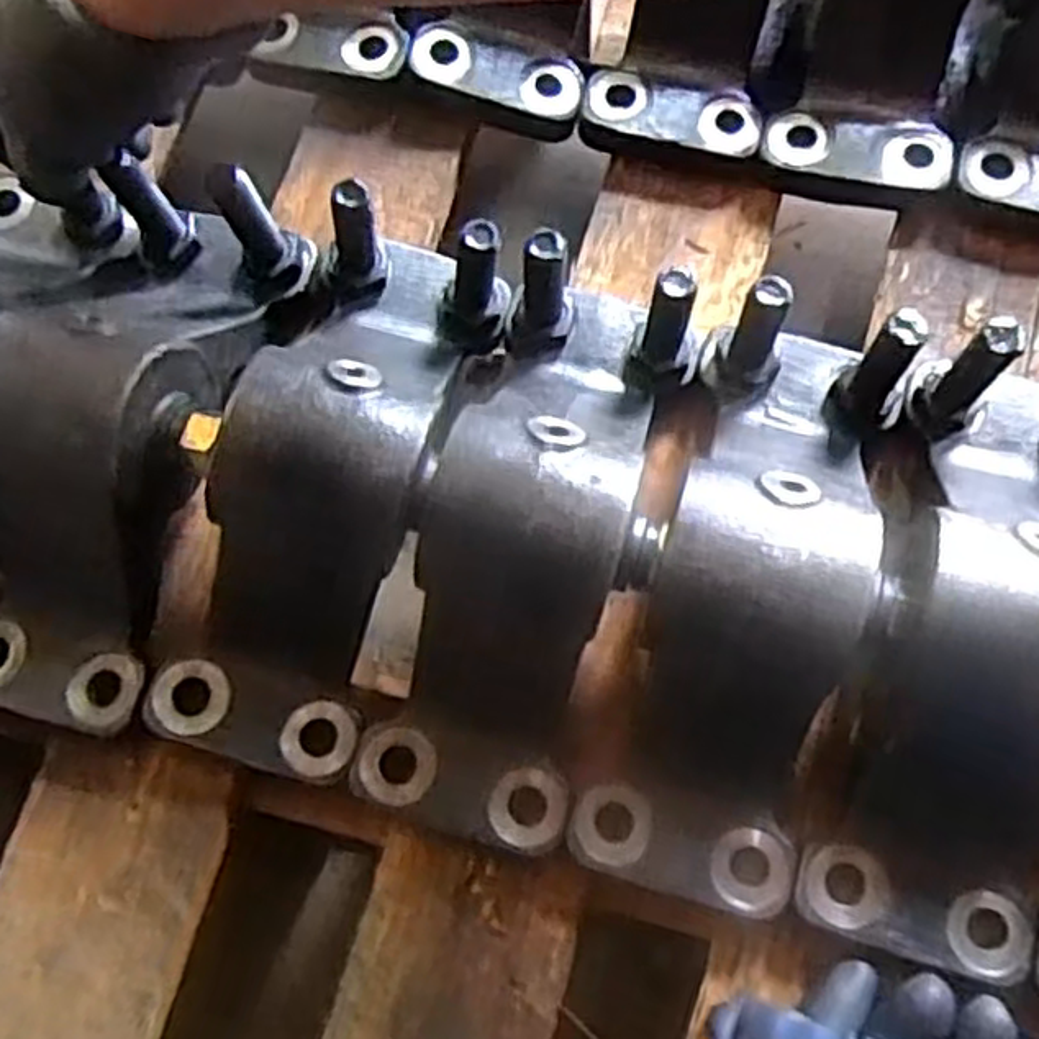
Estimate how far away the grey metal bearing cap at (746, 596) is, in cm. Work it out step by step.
Opposite edges: (787, 282), (650, 883)
Physical size ≈ 22.3 cm
Apparent size = sqrt((787 - 650)^2 + (883 - 282)^2) = 616 px
Focal length ≈ 1040 px
Distance = focal length * physical size / apparent size = 1040 * 22.3 / 616 = 37.6 cm
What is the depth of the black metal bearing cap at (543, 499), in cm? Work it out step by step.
Opposite edges: (560, 233), (423, 818)
Physical size ≈ 22.2 cm
Apparent size = sqrt((560 - 423)^2 + (818 - 233)^2) = 601 px
Distance = focal length * physical size / apparent size = 1040 * 22.2 / 601 = 38.4 cm
